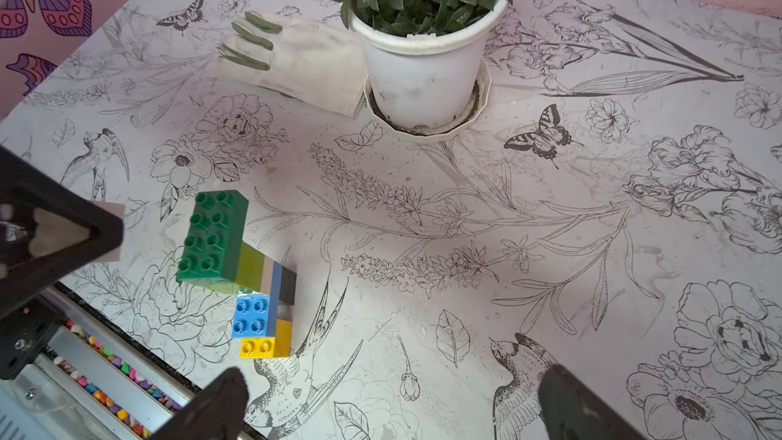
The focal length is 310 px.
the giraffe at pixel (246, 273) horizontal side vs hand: left
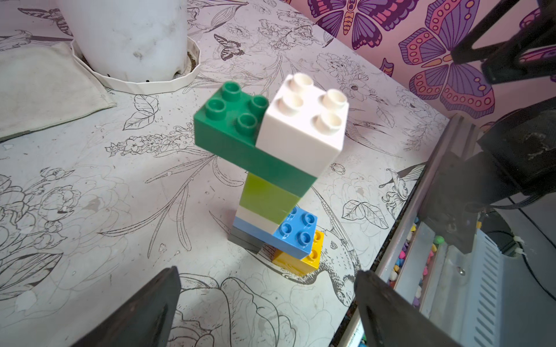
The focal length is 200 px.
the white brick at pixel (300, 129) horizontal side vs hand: right
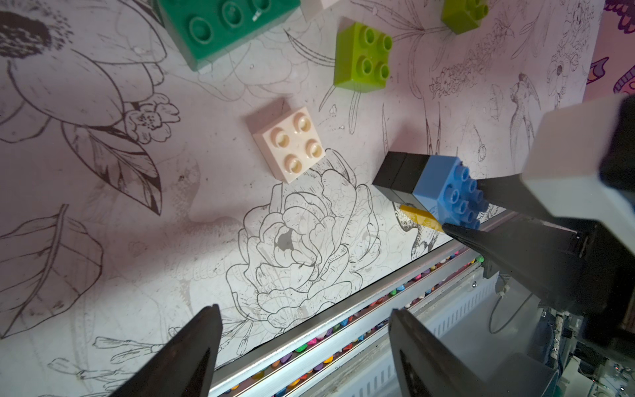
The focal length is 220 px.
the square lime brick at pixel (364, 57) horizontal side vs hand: right
